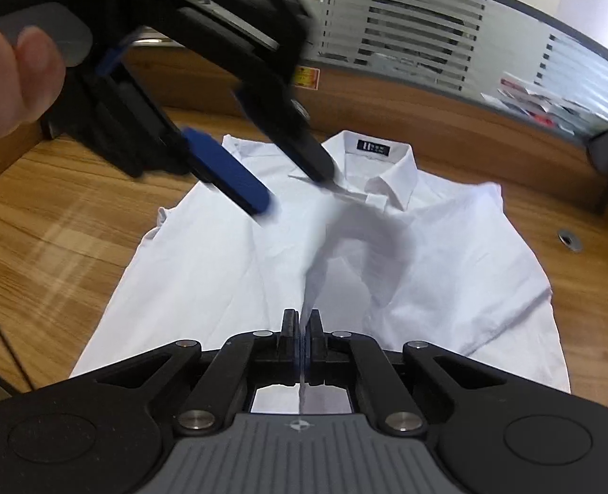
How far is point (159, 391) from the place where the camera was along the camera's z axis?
0.209 feet

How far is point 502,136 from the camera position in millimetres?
559

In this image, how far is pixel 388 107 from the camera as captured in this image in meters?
0.575

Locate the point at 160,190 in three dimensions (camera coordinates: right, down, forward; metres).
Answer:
(-0.196, -0.076, 0.453)

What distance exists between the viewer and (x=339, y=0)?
1.604 feet

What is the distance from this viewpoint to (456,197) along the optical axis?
49.2 cm

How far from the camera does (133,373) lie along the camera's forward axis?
0.074 m

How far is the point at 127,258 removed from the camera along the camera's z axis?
362mm

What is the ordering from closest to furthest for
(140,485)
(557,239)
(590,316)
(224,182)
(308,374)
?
1. (140,485)
2. (308,374)
3. (224,182)
4. (590,316)
5. (557,239)

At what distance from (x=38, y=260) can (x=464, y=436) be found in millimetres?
448

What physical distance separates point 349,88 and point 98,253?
18.47 inches

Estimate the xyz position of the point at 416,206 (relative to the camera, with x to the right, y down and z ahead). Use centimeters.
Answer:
(15.4, -5.4, 46.6)

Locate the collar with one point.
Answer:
[387, 172]

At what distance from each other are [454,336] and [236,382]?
318 millimetres

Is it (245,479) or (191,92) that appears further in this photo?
(191,92)

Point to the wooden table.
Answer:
[24, 219]

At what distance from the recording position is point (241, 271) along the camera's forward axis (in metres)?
0.356

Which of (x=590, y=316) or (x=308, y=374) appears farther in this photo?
(x=590, y=316)

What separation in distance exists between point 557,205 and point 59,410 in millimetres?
793
